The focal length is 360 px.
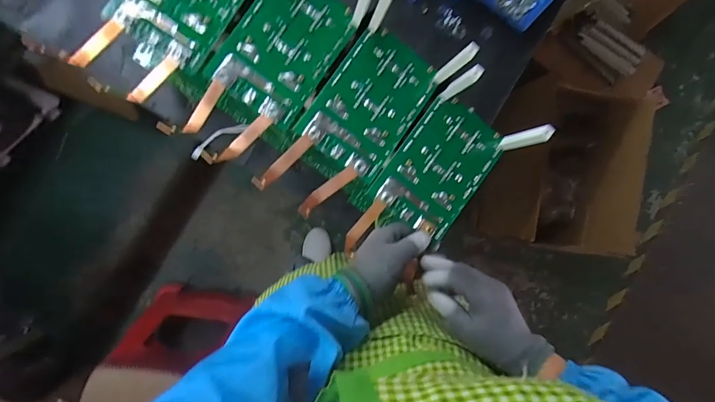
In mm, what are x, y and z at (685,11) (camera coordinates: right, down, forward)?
(1262, -727, 1397)

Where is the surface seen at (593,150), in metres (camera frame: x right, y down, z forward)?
(0.746, -0.161, 1.150)

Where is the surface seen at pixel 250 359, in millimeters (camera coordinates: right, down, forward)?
(-93, 138, 316)

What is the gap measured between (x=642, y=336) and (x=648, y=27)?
1.517 meters

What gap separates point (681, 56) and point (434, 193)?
169.6cm

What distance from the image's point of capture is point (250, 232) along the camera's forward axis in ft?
4.076

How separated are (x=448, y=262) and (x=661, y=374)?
7.314ft

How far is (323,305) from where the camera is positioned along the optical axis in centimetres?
34.6

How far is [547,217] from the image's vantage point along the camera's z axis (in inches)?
48.62

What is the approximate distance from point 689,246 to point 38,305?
262.7 centimetres

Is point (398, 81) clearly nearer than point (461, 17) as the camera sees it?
Yes

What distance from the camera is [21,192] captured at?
3.582ft

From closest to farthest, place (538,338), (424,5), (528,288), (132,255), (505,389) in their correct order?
(505,389) → (538,338) → (424,5) → (132,255) → (528,288)

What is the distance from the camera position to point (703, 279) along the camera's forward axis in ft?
5.646

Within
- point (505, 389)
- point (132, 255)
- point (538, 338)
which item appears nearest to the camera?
point (505, 389)

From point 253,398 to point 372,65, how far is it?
372mm

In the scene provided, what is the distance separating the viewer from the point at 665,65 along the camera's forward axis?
1.491 meters

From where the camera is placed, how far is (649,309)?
6.201 feet

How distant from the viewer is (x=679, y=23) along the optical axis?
1.423 meters

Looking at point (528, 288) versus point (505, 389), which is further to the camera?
point (528, 288)

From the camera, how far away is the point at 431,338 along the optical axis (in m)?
0.417

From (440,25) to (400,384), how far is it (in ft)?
1.822

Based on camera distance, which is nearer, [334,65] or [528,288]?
[334,65]
